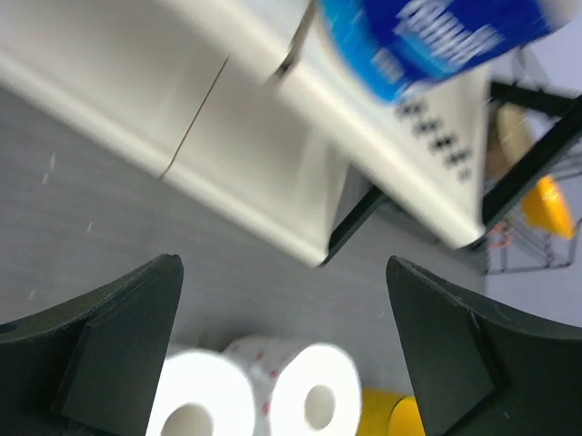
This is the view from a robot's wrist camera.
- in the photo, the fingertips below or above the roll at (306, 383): above
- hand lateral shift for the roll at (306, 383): right: 1.6 cm
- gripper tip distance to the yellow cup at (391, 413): 35.9 cm
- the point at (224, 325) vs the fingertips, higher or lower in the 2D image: lower
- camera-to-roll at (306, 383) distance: 31.1 cm
